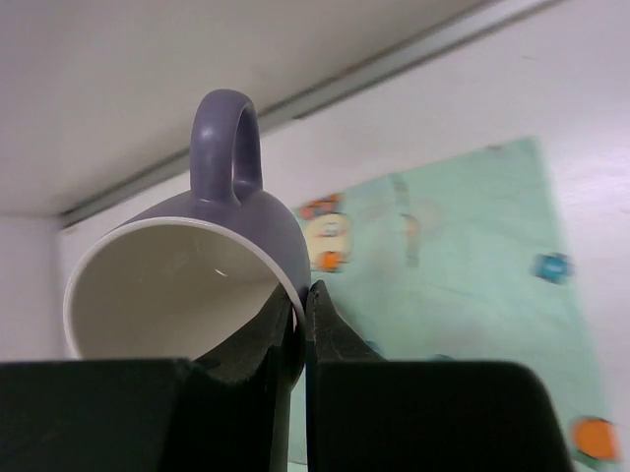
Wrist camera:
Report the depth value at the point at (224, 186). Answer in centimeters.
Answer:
Around 12.5 centimeters.
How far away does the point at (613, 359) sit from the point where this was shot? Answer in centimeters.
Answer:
It's 29.2 centimeters away.
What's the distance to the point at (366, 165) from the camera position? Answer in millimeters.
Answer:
409 millimeters from the camera.
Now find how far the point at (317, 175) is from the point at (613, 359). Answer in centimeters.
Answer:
31.6 centimeters
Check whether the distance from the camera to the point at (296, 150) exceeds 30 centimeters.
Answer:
Yes
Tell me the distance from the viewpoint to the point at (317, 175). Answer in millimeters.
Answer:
The depth is 442 millimeters.
